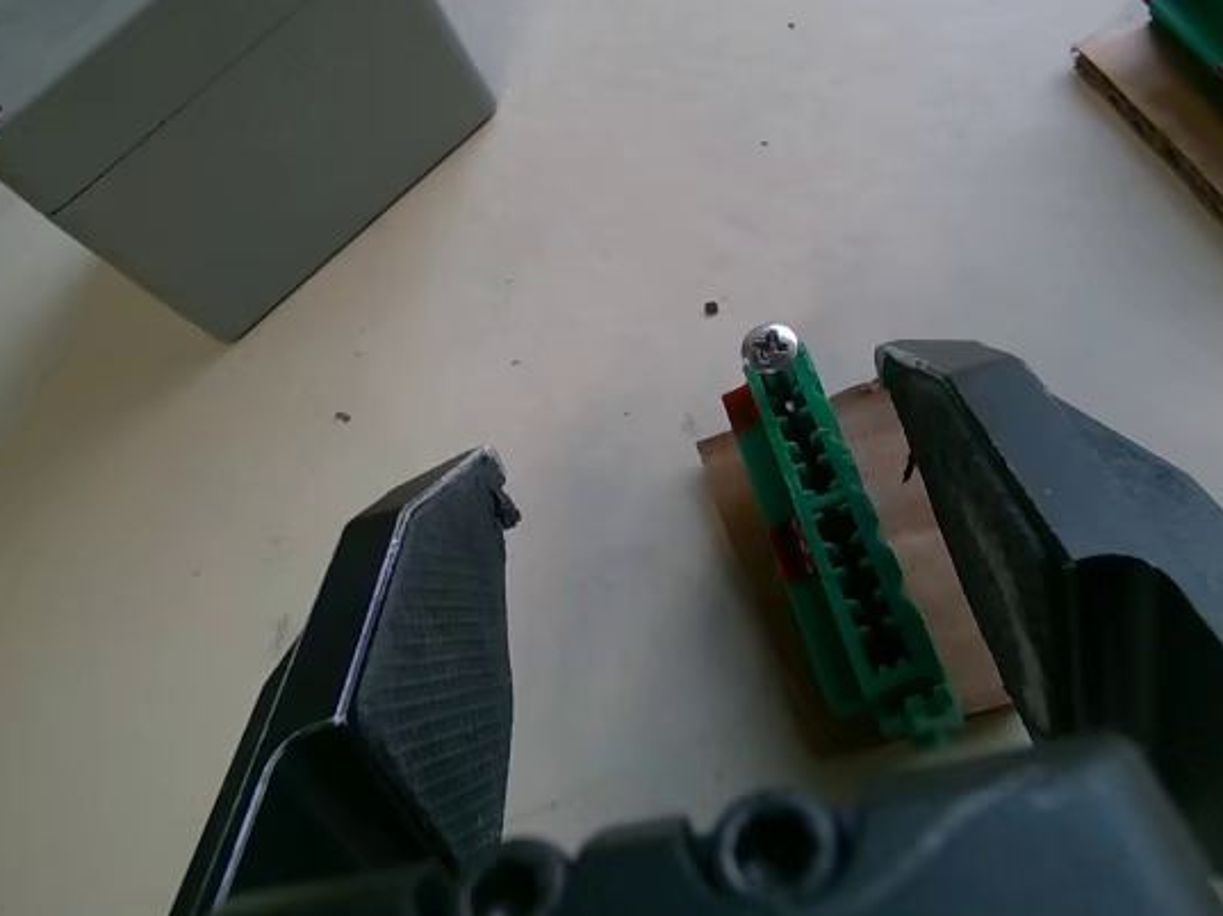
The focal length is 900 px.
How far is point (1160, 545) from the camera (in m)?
0.062
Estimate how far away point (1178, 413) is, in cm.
11.3
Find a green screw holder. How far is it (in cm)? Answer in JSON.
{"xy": [839, 543], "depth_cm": 10.8}
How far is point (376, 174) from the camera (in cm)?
18.3
